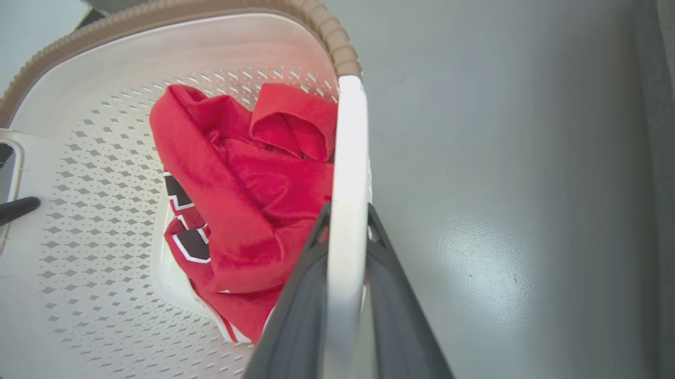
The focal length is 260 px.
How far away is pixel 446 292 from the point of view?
20.7cm

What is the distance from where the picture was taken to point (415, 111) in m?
0.233

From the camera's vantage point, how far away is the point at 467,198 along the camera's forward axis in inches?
8.39

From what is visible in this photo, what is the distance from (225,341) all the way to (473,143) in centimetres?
25.5

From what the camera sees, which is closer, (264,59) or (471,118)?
(264,59)

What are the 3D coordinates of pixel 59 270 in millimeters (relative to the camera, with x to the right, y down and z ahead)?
(-230, 68, 203)

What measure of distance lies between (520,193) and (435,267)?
0.089 m

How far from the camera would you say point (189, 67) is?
0.179 meters

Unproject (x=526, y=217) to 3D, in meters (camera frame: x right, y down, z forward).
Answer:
(0.148, 0.023, 0.200)

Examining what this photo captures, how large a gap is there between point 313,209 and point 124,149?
8.27 inches

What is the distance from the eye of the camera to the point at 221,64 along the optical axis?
17.1 cm

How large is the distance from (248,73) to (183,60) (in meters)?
0.046

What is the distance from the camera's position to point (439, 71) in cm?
23.1

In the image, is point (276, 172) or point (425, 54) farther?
point (425, 54)

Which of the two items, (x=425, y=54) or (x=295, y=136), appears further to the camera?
(x=425, y=54)

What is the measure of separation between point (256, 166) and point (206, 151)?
30 mm

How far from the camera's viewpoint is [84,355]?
168mm

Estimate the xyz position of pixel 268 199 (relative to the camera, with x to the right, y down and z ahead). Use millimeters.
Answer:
(-44, 7, 165)

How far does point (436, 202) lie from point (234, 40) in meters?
0.187

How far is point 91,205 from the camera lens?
9.06 inches

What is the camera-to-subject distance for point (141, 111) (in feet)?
0.754
